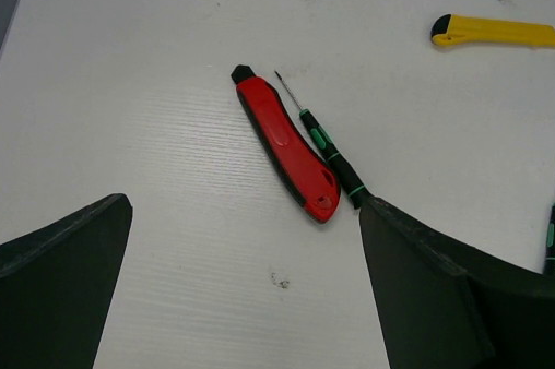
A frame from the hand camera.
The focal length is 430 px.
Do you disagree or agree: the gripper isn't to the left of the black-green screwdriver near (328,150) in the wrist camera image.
disagree
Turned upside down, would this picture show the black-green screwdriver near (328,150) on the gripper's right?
no
